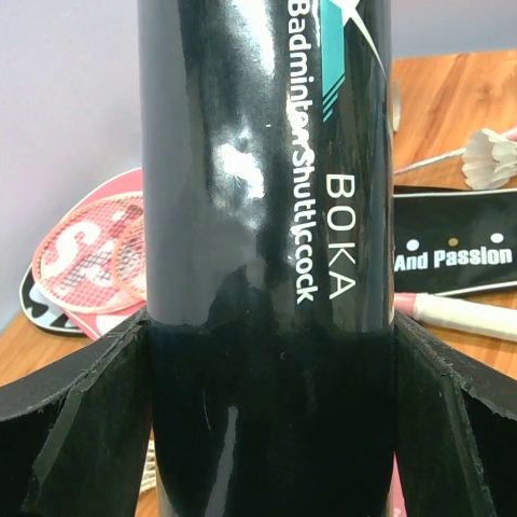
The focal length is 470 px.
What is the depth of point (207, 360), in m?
0.10
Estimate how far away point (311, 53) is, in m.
0.10
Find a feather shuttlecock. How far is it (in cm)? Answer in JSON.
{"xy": [499, 158], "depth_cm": 46.1}
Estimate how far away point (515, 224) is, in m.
0.43
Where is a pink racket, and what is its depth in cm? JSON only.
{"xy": [73, 255], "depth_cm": 60.6}
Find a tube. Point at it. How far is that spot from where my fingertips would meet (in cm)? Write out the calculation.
Where the fingertips would meet: at (273, 317), depth ≈ 14.9 cm
Tube: at (264, 81), depth ≈ 9.6 cm
Ahead = object depth - fingertip depth = 9.6 - 14.9 = -5.3 cm
Right of the fingertips ≈ -0.1 cm
Down from the fingertips ≈ -5.5 cm
Distance = √(ahead² + right² + down²) = √((-5.3)² + (-0.1)² + (-5.5)²) = 7.6 cm
